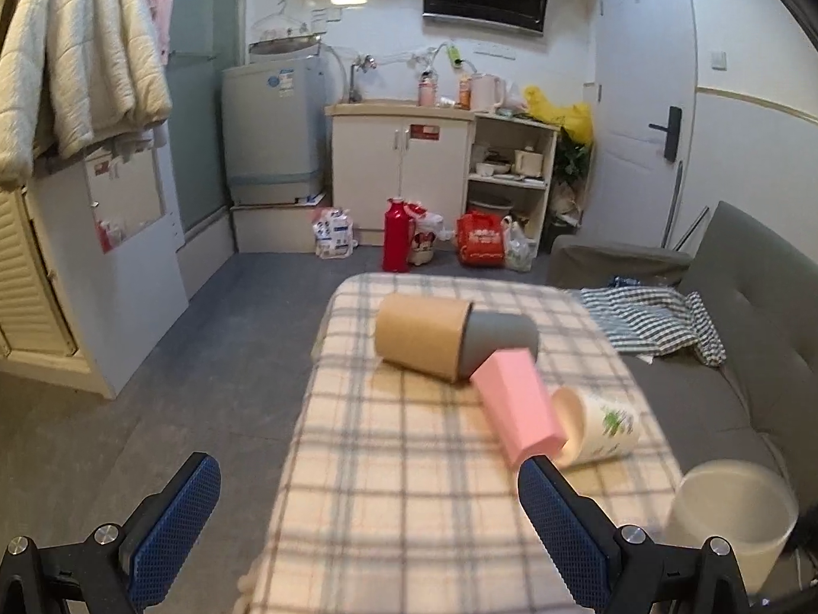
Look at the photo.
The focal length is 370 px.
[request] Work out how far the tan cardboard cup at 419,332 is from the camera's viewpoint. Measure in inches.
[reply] It's about 13.6 inches away.
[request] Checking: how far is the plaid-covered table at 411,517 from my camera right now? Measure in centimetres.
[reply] It's about 25.8 centimetres away.
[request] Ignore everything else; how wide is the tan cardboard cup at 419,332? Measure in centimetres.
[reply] I'd put it at 8.7 centimetres.
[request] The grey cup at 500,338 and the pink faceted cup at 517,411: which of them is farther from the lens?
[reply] Looks like the grey cup.
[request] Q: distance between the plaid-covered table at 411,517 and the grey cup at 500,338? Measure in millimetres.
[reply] Somewhere around 185 millimetres.
